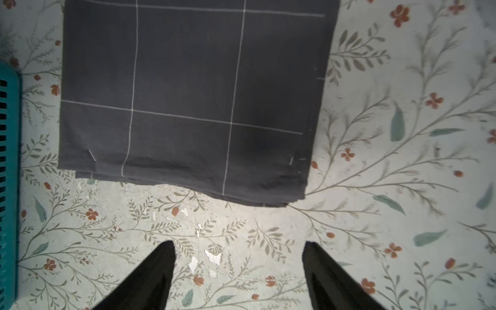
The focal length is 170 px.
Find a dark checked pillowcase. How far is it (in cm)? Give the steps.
Location: (193, 81)
Edges: (61, 93), (320, 103)
Size in the image = √((320 − 61)² + (103 − 93)²) = 259 px
True size ≈ 23.6 cm
Depth = focal length × true size ÷ size in the image = 170 × 23.6 ÷ 259 = 15.5 cm
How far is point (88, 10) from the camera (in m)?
0.155
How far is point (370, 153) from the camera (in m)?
0.169
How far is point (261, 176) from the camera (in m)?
0.157
